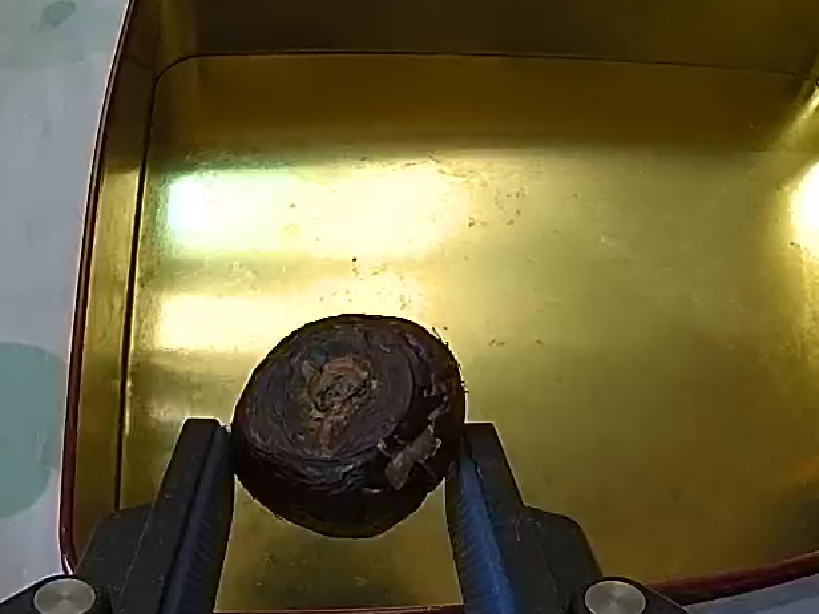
The gold tin tray seen at x=689, y=204 is the destination. Which way should the dark wrinkled round fruit seen at x=349, y=420 be pushed: left or right? right
When the gold tin tray seen at x=689, y=204 is moved over to the dark wrinkled round fruit seen at x=349, y=420, does it end up farther from the camera or closer to it? closer
Which direction on screen, down or up, brings the dark wrinkled round fruit seen at x=349, y=420 to the gold tin tray seen at x=689, y=204? up
Compared with 3 in, is the dark wrinkled round fruit seen at x=349, y=420 wider? Write 1 for yes and 0 for no. 0
